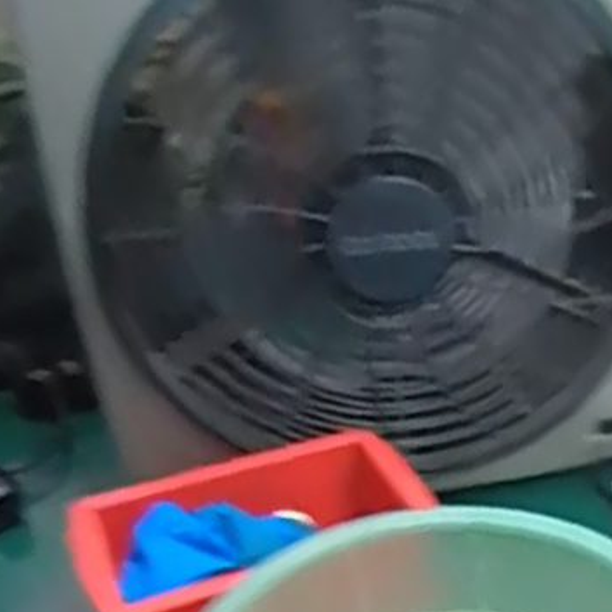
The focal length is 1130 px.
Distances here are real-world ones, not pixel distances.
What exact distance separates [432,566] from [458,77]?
0.227 m

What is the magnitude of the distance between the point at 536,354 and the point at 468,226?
4.03 inches

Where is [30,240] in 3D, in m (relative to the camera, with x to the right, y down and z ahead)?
(-0.172, -0.039, 0.762)

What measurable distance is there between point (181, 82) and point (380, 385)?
17.9cm

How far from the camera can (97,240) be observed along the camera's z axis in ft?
1.864

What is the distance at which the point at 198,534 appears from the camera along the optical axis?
0.494 meters

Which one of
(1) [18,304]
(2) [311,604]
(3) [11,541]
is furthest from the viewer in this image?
(1) [18,304]

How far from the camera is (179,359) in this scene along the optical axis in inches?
23.72

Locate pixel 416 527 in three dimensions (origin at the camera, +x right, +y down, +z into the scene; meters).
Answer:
(0.047, 0.094, 0.473)

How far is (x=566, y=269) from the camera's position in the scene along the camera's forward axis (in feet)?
1.864

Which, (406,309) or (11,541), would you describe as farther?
(11,541)

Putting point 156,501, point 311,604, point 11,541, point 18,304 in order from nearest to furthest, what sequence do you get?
point 311,604 < point 156,501 < point 11,541 < point 18,304

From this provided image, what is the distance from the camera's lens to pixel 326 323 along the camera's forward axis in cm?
55.7

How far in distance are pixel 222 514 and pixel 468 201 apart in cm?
17.9

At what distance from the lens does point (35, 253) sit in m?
0.769

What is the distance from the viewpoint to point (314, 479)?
56.2 cm

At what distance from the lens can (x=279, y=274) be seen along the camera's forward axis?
0.535 meters

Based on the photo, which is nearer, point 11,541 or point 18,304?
point 11,541

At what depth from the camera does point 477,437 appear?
0.629m

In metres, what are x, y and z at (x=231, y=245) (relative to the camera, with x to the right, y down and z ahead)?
(-0.034, -0.028, 0.558)

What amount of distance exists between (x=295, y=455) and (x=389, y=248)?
114 mm

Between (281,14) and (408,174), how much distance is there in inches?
3.41
